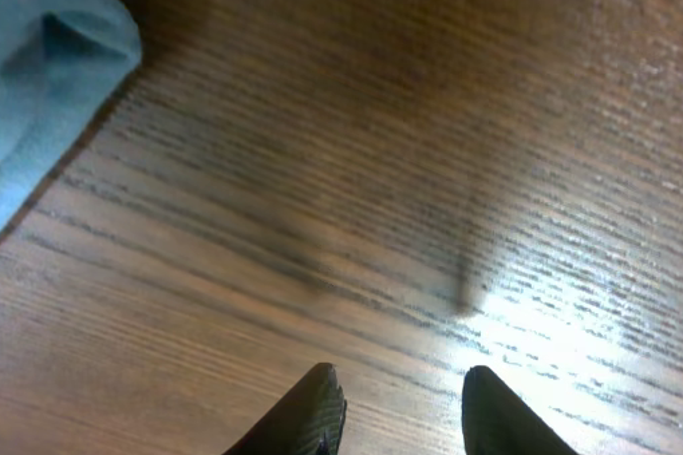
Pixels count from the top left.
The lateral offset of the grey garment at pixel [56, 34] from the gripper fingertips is 63 mm left.
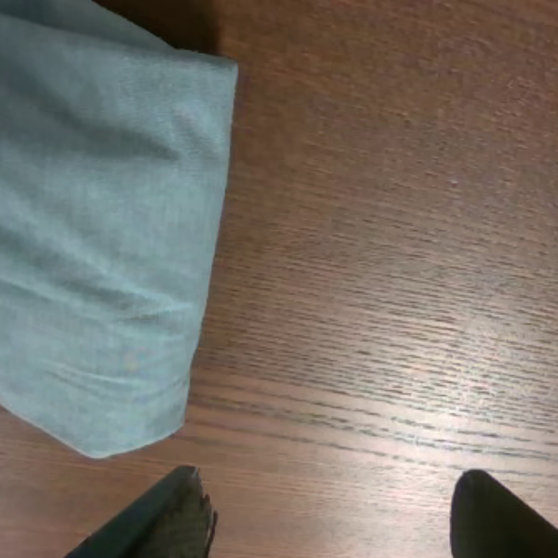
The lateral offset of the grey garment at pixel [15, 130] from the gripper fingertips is 86 mm left.
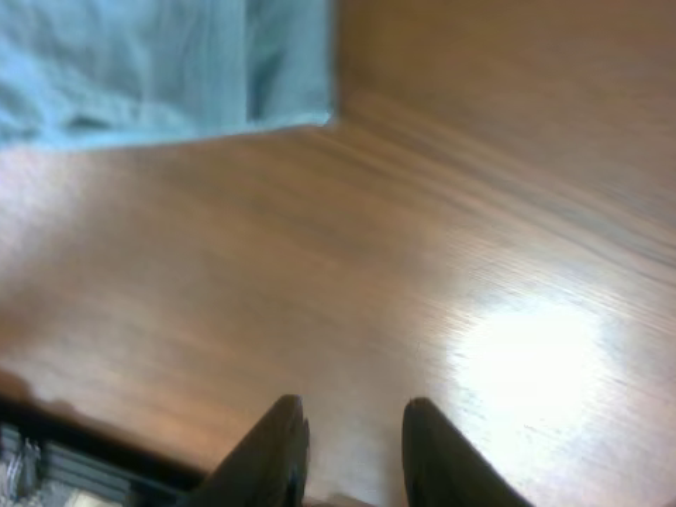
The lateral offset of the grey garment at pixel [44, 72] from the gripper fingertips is 173 mm left.
